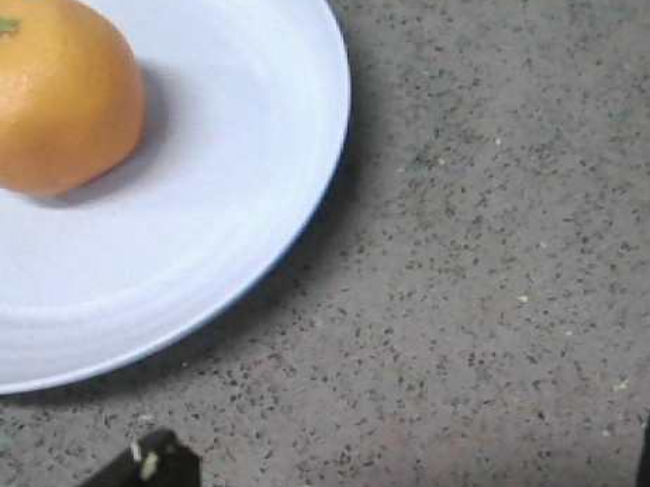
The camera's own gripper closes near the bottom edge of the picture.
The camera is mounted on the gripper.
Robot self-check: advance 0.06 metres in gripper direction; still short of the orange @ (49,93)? yes
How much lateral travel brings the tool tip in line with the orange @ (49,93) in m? left 0.118 metres
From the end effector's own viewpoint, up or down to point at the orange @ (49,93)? up
